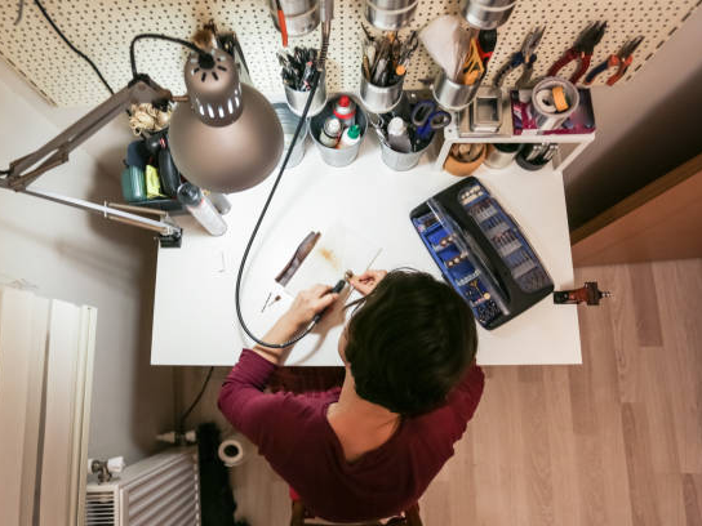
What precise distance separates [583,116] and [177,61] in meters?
0.94

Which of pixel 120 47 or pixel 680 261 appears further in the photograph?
pixel 680 261

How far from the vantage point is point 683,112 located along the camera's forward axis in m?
1.16

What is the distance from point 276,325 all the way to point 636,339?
5.22 ft

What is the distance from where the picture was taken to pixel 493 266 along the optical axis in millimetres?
1044

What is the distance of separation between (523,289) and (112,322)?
4.03 feet

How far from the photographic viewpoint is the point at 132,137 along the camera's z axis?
1240 millimetres

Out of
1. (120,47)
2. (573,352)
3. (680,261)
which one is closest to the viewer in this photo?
(120,47)

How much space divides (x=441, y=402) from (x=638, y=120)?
42.4 inches

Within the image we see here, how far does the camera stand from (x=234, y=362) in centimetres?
106

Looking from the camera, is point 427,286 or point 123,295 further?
point 123,295

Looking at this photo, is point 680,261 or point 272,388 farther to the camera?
point 680,261

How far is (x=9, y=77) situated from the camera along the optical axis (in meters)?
0.91

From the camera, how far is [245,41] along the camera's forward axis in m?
0.87

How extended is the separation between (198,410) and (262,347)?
3.20 ft

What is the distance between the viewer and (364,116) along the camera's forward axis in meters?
1.07

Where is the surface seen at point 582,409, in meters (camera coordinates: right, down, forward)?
(0.96, 0.61, 1.72)

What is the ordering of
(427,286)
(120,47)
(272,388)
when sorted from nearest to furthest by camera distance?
1. (427,286)
2. (120,47)
3. (272,388)

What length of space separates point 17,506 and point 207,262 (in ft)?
2.04

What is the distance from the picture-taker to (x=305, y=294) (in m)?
1.04

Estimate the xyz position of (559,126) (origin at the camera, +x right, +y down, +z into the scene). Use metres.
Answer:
(0.49, -0.32, 0.98)

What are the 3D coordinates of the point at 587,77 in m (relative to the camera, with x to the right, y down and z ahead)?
(0.55, -0.43, 0.96)

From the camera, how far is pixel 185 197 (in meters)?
0.95
